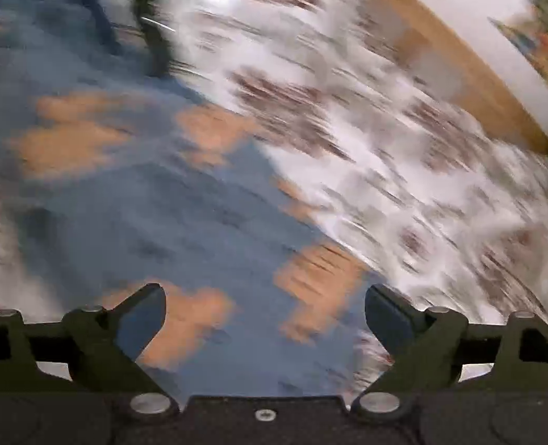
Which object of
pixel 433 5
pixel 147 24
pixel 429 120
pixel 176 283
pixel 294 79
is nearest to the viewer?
pixel 147 24

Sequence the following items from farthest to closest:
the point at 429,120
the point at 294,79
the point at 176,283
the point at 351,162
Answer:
the point at 429,120 > the point at 294,79 > the point at 351,162 > the point at 176,283

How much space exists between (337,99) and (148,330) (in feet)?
1.56

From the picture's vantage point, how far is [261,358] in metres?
0.22

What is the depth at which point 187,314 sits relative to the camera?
0.685ft

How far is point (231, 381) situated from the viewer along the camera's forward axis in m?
0.20

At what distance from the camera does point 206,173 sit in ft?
0.93

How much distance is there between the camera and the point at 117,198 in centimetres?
22.4

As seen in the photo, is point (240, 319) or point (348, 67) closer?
point (240, 319)

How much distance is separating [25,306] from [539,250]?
625mm

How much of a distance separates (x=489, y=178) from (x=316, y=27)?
36.9 centimetres

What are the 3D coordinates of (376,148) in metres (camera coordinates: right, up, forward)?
(0.146, 0.104, 0.531)

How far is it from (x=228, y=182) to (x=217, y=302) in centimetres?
10.2

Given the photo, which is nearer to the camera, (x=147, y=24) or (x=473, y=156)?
(x=147, y=24)

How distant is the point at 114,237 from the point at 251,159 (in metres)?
0.15

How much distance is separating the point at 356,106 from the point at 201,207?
0.34m

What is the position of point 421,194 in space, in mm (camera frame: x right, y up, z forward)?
(206, 38, 518)

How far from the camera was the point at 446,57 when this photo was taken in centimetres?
73.6

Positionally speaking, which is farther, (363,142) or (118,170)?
(363,142)

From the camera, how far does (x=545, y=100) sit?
28.65 inches

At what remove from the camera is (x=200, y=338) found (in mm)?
204

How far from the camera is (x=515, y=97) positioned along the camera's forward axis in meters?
0.71

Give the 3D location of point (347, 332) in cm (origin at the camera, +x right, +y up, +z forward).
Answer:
(5.2, -7.8, 26.5)
